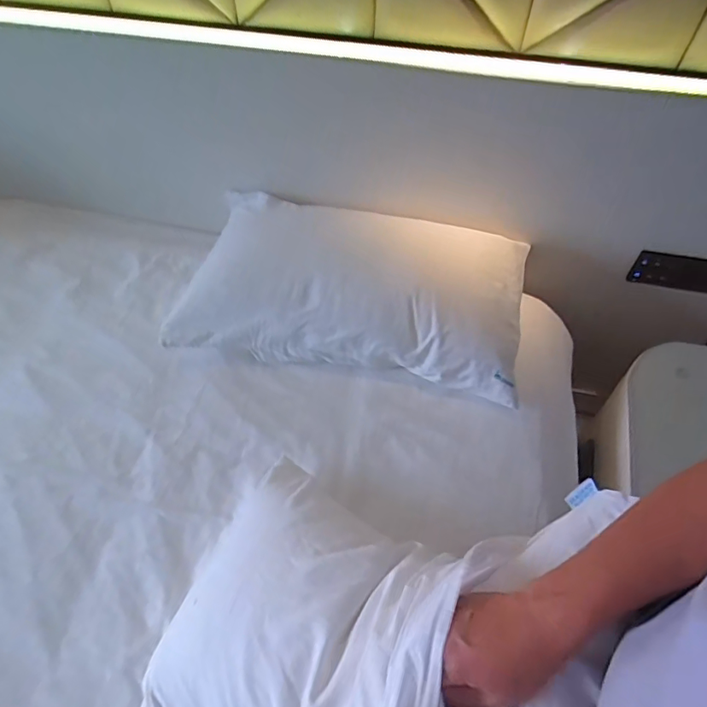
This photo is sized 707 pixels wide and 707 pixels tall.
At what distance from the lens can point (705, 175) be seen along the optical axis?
3.303 feet

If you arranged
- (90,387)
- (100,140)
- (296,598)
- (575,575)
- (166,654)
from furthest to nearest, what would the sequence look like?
(100,140) → (90,387) → (166,654) → (296,598) → (575,575)

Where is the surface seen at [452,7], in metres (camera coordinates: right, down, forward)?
(0.197, -0.692, 0.980)

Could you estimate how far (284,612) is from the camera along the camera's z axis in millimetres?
590

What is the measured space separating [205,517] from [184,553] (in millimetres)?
67

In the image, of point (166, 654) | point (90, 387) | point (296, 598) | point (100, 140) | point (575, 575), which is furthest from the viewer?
point (100, 140)

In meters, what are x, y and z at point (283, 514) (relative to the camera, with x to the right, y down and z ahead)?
(-0.107, 0.244, 0.743)

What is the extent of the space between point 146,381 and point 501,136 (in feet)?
3.014

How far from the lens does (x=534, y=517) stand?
0.874 meters

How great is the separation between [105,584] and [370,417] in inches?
21.21

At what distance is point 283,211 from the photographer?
3.682 feet

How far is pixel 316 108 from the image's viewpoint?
113.5 cm

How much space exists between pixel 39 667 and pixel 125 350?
2.001 feet

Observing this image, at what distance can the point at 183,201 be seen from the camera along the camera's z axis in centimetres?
150.6

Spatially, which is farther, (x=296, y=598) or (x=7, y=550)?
(x=7, y=550)

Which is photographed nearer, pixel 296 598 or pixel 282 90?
pixel 296 598

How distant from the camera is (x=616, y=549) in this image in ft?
1.317

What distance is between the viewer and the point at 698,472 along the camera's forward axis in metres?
0.406

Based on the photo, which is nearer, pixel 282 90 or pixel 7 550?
pixel 7 550

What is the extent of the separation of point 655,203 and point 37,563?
139.3 centimetres

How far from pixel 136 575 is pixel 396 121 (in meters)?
1.039

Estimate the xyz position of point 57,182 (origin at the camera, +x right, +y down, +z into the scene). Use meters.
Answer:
(-0.861, -0.498, 1.427)

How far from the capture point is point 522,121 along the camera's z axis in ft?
3.166
